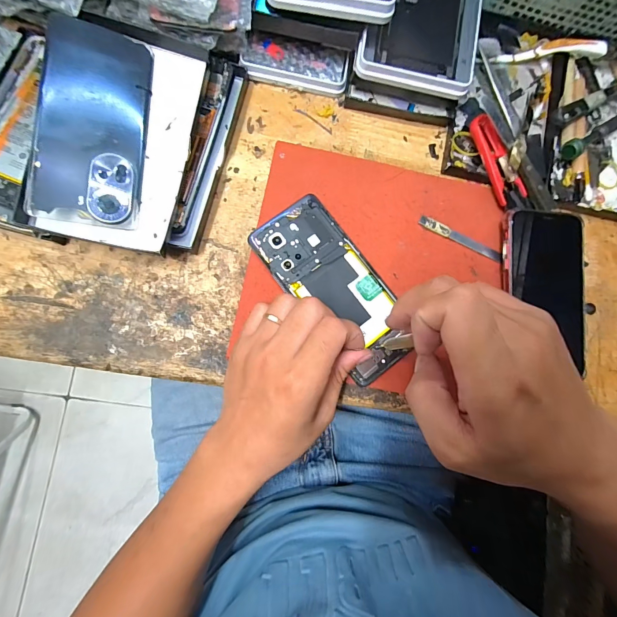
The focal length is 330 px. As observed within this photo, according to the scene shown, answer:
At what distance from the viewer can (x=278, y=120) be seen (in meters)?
0.31

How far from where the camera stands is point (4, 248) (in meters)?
0.27

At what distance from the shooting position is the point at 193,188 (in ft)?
0.91

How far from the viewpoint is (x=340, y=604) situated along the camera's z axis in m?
0.24

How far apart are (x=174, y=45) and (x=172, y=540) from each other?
38.4 cm

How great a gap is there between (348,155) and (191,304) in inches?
7.79

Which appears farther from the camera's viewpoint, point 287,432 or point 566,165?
point 566,165

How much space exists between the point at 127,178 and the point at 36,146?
0.194 feet

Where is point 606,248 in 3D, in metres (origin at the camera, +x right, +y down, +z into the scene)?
(0.287, -0.058, 0.314)

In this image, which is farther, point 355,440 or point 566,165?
point 355,440

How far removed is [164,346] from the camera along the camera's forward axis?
276 millimetres

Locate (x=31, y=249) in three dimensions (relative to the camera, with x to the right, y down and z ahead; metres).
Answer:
(-0.231, -0.050, 0.277)

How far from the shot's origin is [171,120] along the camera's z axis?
0.901ft

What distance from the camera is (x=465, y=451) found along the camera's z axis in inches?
6.74

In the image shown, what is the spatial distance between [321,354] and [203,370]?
115mm

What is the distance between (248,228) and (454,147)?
20.8 centimetres

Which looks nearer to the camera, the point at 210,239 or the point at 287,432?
the point at 287,432

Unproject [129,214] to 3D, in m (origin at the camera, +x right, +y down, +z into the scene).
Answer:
(-0.141, -0.074, 0.262)

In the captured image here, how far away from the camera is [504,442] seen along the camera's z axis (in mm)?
160

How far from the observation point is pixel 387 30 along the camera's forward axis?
28.5 centimetres

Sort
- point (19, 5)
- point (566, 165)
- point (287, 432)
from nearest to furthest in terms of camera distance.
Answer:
point (287, 432) → point (19, 5) → point (566, 165)

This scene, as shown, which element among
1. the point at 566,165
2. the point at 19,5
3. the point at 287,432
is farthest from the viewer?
the point at 566,165

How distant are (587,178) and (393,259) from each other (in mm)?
205
